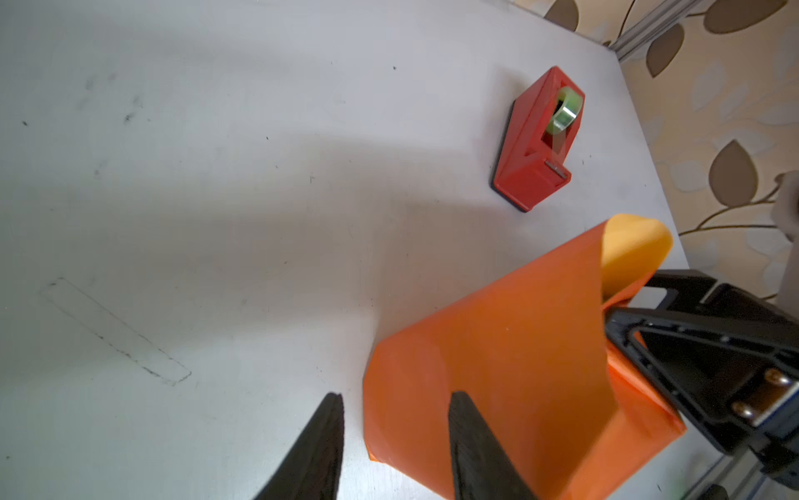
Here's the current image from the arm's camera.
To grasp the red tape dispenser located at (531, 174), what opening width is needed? Looks like 7.7cm.
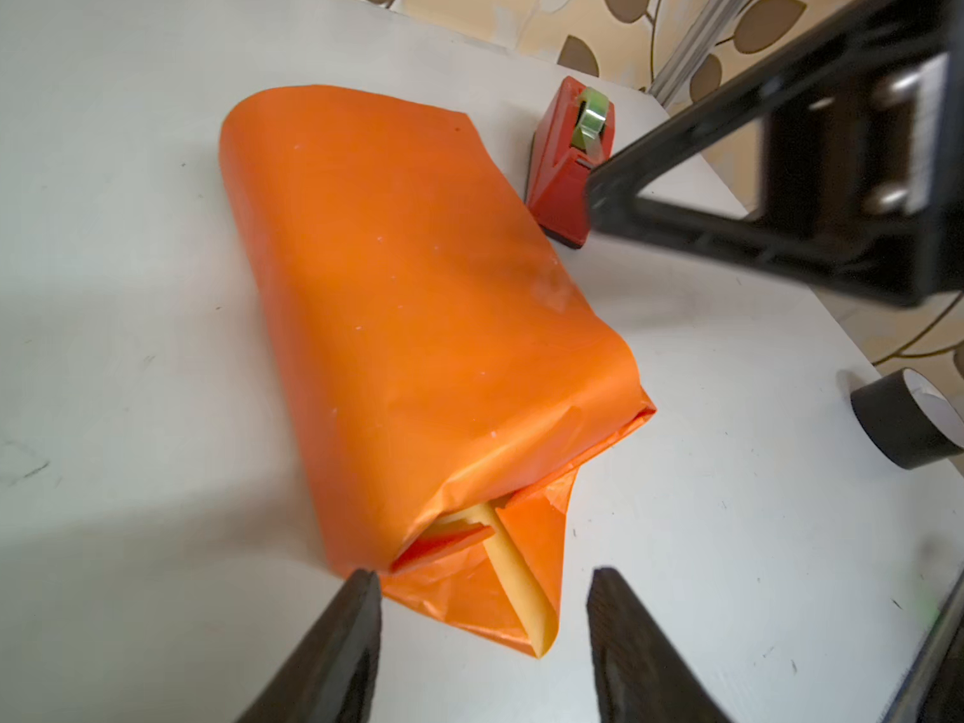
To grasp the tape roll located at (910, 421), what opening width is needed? Looks like 8.7cm.
